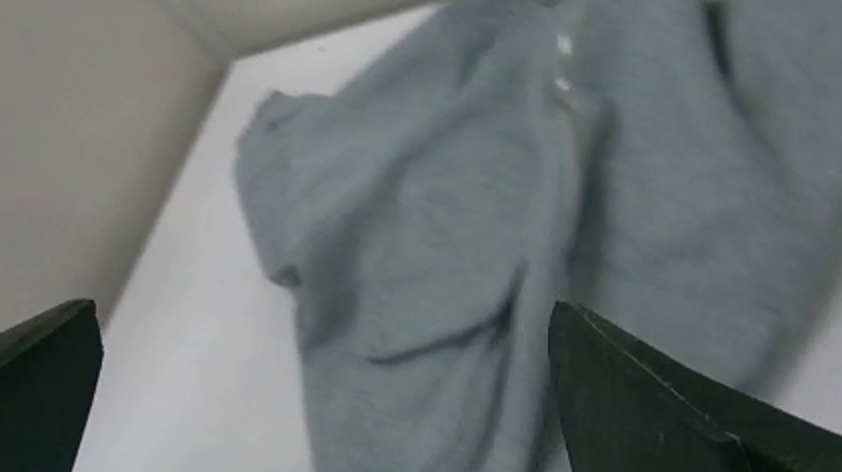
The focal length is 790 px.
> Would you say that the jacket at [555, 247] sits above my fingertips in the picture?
Yes.
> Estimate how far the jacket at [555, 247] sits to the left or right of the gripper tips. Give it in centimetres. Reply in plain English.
The left/right displacement of the jacket at [555, 247] relative to the tool tip is 15.1 centimetres to the right.
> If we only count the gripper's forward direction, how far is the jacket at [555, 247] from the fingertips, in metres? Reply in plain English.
The along-axis distance from the fingertips to the jacket at [555, 247] works out to 0.271 metres.
